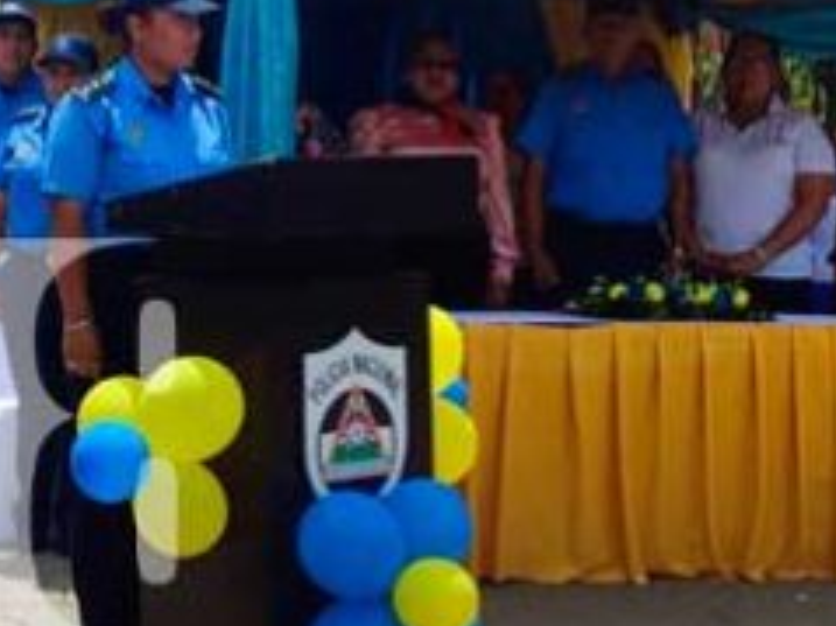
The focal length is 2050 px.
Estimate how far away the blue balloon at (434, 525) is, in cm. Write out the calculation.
Opposite edges: (385, 505), (469, 505)
True span ≈ 19.8 cm
Apparent span = 469 - 385 = 84 px
Depth = focal length · true span / apparent span = 2050 · 19.8 / 84 = 483.2 cm
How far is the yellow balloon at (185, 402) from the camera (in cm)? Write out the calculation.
Opposite edges: (138, 409), (245, 409)
True span ≈ 24.8 cm
Apparent span = 245 - 138 = 107 px
Depth = focal length · true span / apparent span = 2050 · 24.8 / 107 = 475.1 cm
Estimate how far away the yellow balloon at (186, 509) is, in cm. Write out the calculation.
Opposite edges: (178, 462), (178, 562)
True span ≈ 23.4 cm
Apparent span = 562 - 462 = 100 px
Depth = focal length · true span / apparent span = 2050 · 23.4 / 100 = 479.7 cm
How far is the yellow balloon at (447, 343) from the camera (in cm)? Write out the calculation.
Opposite edges: (442, 308), (445, 390)
True span ≈ 20.6 cm
Apparent span = √((445 - 442)² + (390 - 308)²) = 82 px
Depth = focal length · true span / apparent span = 2050 · 20.6 / 82 = 515.0 cm
